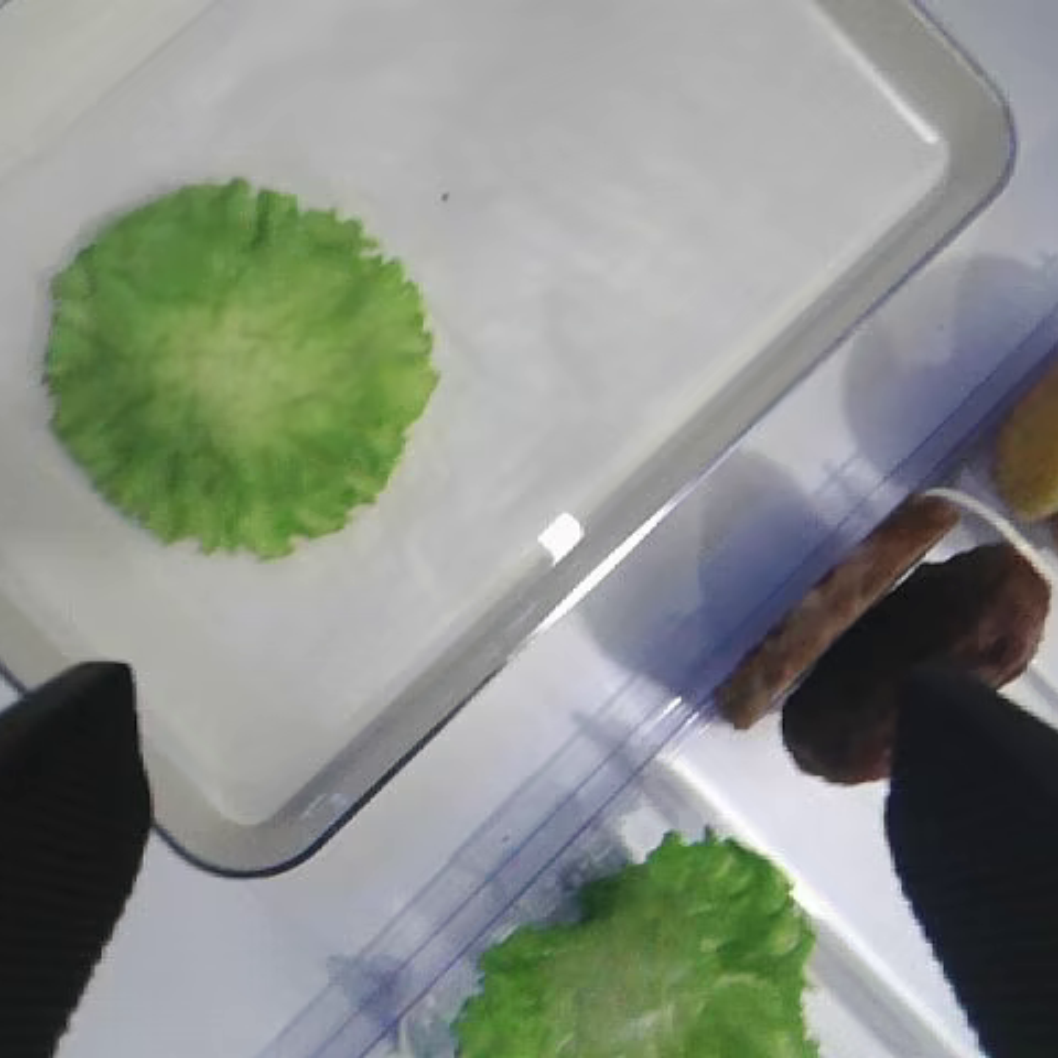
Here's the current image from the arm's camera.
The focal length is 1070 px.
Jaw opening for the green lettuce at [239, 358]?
116 mm
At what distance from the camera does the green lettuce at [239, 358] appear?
333 mm
